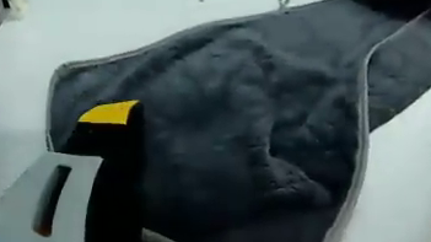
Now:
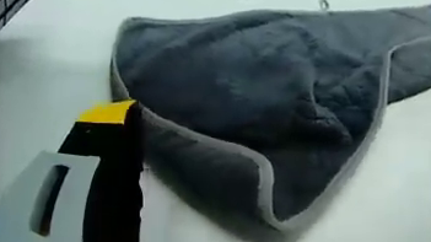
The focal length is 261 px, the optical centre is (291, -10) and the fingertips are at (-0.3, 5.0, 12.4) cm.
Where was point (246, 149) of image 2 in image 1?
out of view
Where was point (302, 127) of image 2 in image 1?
[261, 201]
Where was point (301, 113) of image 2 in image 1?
[257, 184]
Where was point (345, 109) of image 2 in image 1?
[316, 159]
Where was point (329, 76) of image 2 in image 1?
[293, 108]
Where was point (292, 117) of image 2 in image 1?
[247, 189]
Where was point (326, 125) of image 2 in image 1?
[291, 193]
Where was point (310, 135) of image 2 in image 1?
[274, 205]
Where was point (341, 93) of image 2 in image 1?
[309, 138]
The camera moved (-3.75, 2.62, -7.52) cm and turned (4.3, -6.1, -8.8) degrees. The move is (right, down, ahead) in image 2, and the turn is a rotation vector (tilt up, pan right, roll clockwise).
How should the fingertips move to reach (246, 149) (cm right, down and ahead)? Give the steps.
Same point in image 1: out of view, so can't triangulate
Depth by eye ≈ 14.2 cm
Right of the camera ≈ -2.9 cm
Down from the camera ≈ 10.1 cm
From the fingertips = (right, down, depth) − fingertips = (-2.9, 10.1, 14.2) − (-0.3, 5.0, 12.4) = (-2.6, 5.1, 1.8) cm
Would the fingertips close on that exact spot? no
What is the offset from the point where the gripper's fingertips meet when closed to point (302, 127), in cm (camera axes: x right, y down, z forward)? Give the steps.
Same point in image 1: (261, 201)
Lens distortion: too large to triangulate
Depth by eye ≈ 18.8 cm
Right of the camera ≈ 0.9 cm
Down from the camera ≈ 10.9 cm
From the fingertips = (right, down, depth) − fingertips = (0.9, 10.9, 18.8) − (-0.3, 5.0, 12.4) = (1.2, 5.9, 6.4) cm
Would the fingertips close on that exact spot? no
